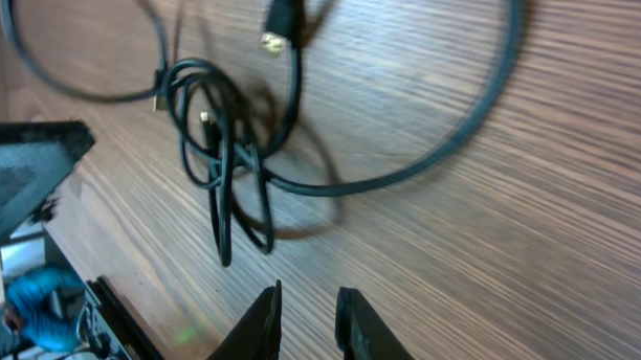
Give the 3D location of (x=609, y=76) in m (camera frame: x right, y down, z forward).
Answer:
(0.099, -0.035, 0.117)

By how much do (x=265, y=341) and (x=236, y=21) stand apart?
20.6 cm

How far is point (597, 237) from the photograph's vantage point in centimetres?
12.7

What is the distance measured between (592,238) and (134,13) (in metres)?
0.351

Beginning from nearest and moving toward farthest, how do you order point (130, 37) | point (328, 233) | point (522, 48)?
point (522, 48) < point (328, 233) < point (130, 37)

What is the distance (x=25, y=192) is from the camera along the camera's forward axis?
0.468 ft

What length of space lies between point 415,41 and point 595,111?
74mm

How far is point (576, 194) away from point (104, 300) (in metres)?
0.491

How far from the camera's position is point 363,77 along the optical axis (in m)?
0.172

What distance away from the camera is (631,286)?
0.124 meters

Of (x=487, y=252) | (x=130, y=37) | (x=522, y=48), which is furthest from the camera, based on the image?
(x=130, y=37)

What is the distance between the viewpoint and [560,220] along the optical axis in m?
0.132

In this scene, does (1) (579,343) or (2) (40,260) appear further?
(2) (40,260)

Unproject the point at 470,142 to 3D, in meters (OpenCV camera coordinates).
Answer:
(0.065, -0.016, 0.147)

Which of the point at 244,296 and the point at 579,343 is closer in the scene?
the point at 579,343

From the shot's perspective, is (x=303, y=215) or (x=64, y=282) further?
(x=64, y=282)

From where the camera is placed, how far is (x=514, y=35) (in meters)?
0.131

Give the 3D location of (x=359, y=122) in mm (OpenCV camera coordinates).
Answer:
(20, -30, 177)

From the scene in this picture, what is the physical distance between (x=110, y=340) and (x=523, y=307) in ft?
1.413

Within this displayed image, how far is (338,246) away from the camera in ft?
0.652

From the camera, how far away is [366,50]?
6.63 inches

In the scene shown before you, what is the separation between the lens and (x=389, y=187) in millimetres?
173

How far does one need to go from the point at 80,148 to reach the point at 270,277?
142mm
